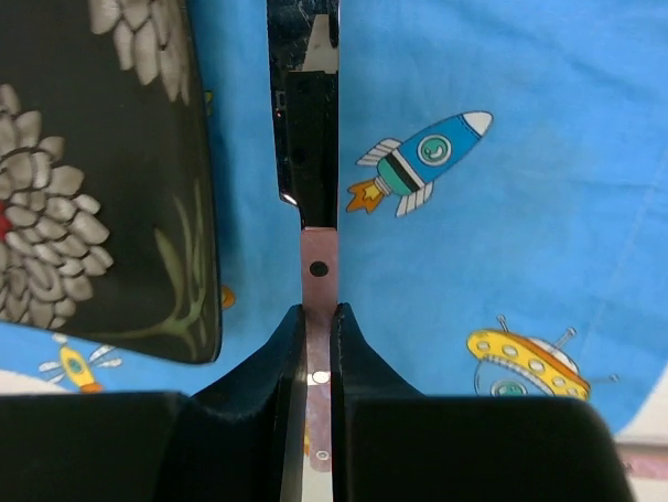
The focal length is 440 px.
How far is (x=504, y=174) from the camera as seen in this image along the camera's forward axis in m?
0.15

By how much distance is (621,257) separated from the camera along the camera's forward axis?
15.0 centimetres

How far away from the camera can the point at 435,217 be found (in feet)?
0.53

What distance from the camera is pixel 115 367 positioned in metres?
0.25

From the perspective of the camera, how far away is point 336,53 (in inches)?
4.54

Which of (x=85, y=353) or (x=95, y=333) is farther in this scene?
(x=85, y=353)

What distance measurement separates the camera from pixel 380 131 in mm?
153

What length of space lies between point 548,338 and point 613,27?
4.32 inches

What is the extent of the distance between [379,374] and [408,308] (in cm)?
10.0

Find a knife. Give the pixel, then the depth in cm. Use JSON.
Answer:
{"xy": [305, 110], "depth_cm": 12.1}

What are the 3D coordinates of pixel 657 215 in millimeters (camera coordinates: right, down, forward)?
(107, -12, 141)

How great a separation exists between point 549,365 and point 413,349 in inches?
2.18

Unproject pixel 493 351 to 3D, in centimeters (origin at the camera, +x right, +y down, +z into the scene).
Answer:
(6.6, 4.2, 18.0)

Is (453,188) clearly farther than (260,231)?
No

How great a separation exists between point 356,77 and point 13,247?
0.19 m

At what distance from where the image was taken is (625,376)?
17.0 cm

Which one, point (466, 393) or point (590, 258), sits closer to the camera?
point (590, 258)

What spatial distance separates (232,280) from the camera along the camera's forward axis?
0.655 feet
